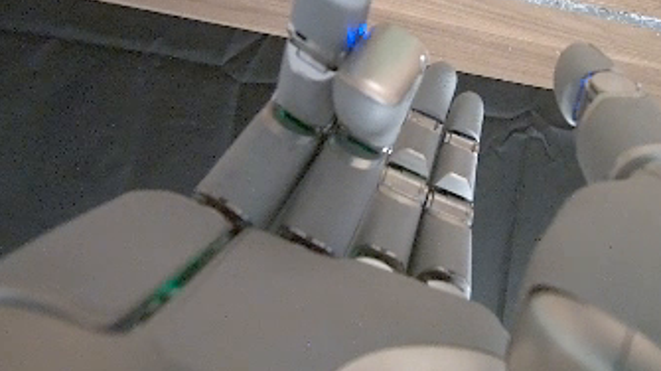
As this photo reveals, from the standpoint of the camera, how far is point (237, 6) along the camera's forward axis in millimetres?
484

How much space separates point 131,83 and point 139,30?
2.36 inches

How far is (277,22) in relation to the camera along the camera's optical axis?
51.0cm

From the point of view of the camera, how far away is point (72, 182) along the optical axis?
591mm

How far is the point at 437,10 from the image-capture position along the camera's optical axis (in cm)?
37.7

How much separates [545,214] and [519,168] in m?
0.07

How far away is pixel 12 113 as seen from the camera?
595 mm

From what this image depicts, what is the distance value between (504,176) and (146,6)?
487 mm

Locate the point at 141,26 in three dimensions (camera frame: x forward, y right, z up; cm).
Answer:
(57.4, -22.0, 17.9)

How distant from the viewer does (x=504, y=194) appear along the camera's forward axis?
1.909 feet

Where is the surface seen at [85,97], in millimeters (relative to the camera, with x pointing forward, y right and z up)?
(587, -282, 100)

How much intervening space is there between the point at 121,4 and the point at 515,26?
45.9cm

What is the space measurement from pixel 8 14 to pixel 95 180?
0.20 m

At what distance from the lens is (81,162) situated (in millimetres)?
590

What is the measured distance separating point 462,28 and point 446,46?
6.4cm

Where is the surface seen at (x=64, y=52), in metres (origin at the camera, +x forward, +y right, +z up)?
(0.586, -0.306, 0.149)

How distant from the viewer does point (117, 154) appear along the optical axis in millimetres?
586

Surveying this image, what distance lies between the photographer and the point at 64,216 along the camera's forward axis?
0.59 metres
